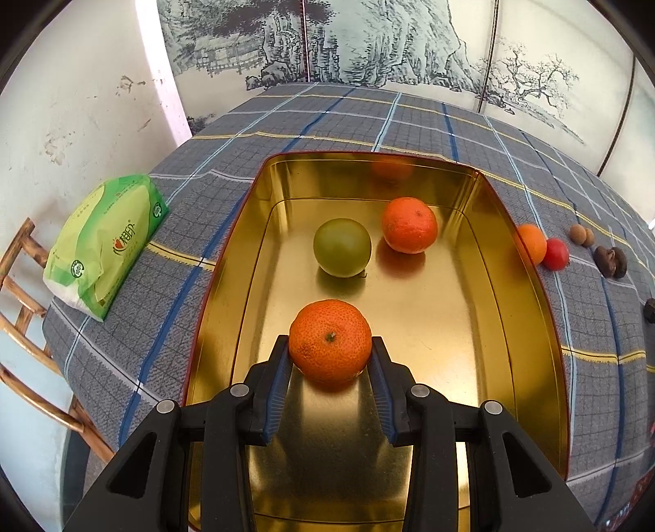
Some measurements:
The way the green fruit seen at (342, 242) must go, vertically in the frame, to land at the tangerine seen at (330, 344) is down.
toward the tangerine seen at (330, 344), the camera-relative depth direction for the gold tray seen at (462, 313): closer
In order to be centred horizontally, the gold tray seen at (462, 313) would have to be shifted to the left.
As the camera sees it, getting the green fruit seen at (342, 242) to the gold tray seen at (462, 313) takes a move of 8.4 cm right, 4.5 cm down and 0.6 cm forward.
